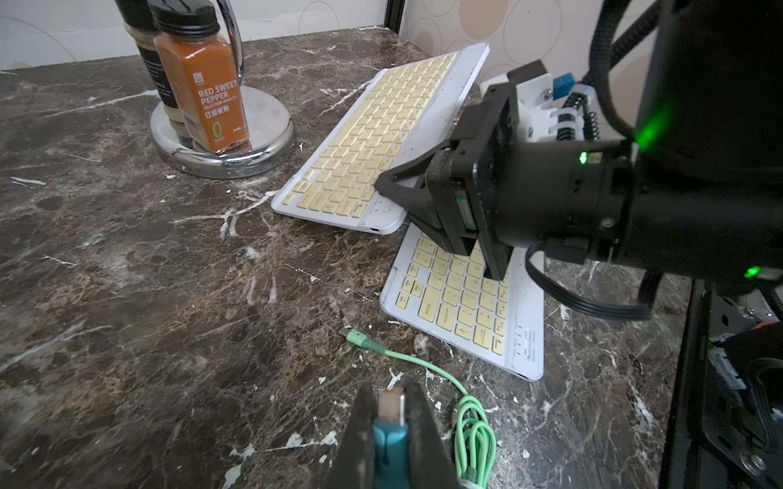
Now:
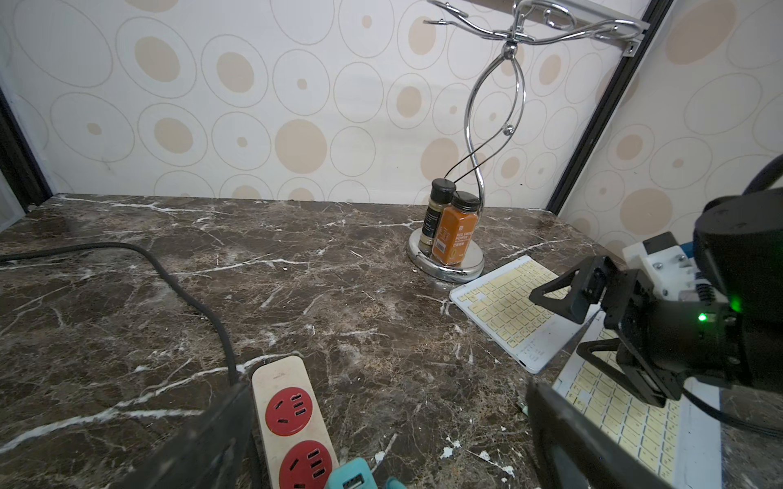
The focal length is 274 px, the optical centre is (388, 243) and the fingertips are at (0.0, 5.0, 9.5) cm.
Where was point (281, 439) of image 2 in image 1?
out of view
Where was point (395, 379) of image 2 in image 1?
[127, 404]
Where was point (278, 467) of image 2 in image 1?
out of view
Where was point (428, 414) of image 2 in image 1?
[197, 430]
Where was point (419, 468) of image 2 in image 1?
out of view
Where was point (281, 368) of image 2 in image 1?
out of view
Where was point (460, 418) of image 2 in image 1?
[254, 403]
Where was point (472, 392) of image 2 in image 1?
[275, 348]
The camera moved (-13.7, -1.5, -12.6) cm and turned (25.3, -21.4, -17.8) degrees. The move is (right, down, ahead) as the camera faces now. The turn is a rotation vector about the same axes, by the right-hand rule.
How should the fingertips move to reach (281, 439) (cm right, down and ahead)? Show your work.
Same point in image 1: out of view, so can't triangulate
Depth by eye ≈ 21.3 cm
Right of the camera ≈ -8.3 cm
Down from the camera ≈ 14.2 cm
From the fingertips = (right, down, depth) - fingertips = (-8.3, 14.2, 21.3) - (0.0, 5.0, 9.5) = (-8.3, 9.2, 11.8) cm
Would closing now pinch that exact spot? no
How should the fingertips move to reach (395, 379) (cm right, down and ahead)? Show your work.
Same point in image 1: (127, 404)
Lens distortion: small
With the camera's turn undone = (127, 404) rotated by (-25.3, 21.4, 17.8) degrees = (179, 450)
Disparity in x = 179 - 395 = -216 px
Pixels from centre = 179 - 388 = -209 px
Depth = (focal length · move right - pixels from centre · move ahead) / disparity = (274 · (-13.7) - (-209) · (-12.6)) / (-216) = (-3753.8 - 2633.4) / (-216) = -6387.2 / (-216) = 29.6 cm
Right of the camera ≈ 0.8 cm
Down from the camera ≈ 13.7 cm
From the fingertips = (right, down, depth) - fingertips = (0.8, 13.7, 29.6) - (0.0, 5.0, 9.5) = (0.8, 8.7, 20.1) cm
Would closing now pinch that exact spot? no
